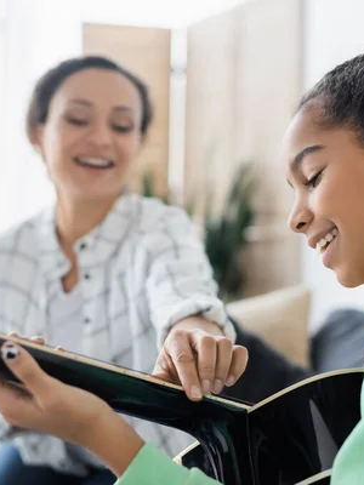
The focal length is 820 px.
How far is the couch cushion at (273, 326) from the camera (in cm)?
257.0
